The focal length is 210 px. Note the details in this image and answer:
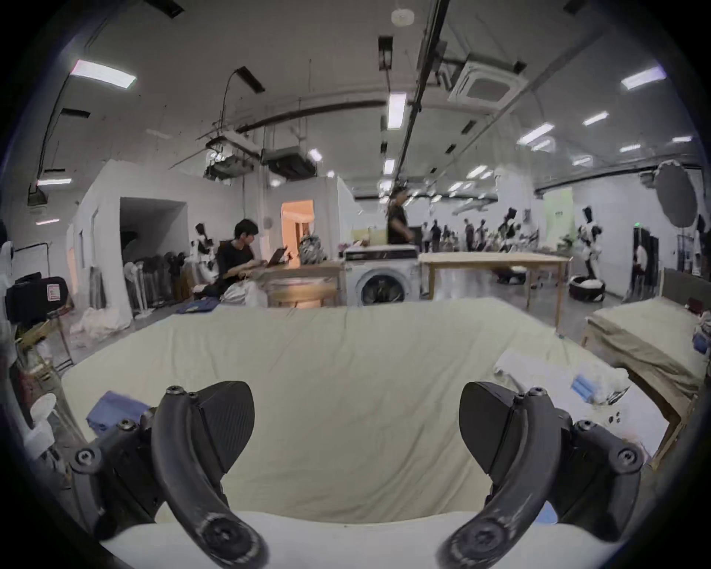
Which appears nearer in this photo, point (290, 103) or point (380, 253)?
point (380, 253)

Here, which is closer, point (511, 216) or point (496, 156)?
point (511, 216)

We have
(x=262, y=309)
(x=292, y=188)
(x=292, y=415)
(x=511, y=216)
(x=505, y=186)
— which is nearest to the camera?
(x=292, y=415)

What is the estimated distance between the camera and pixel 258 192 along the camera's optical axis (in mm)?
5820

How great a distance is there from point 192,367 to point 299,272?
131.8 centimetres

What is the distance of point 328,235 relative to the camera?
21.661 ft

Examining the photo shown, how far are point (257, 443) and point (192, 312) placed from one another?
1093 millimetres

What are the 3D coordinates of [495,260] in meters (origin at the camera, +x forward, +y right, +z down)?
(1.509, 1.171, -0.199)

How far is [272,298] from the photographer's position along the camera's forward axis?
1.978 metres

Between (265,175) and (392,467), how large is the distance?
766.8 centimetres

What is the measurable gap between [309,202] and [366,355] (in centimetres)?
676.2

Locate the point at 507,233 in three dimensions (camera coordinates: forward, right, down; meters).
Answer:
(3.500, 3.119, -1.046)

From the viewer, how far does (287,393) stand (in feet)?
1.533

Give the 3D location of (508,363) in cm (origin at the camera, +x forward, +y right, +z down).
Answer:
(44.4, 41.1, 21.2)

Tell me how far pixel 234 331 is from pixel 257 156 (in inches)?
245.46

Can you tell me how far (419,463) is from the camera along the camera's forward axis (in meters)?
0.263

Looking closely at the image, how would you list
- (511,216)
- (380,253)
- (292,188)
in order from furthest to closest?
(292,188) → (511,216) → (380,253)

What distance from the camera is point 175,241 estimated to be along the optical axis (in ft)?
13.519

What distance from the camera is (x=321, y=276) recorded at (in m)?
1.823

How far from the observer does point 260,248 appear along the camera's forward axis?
238.65 inches

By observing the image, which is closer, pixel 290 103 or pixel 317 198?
pixel 290 103

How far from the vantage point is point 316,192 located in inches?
249.96

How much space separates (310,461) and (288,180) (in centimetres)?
749.4
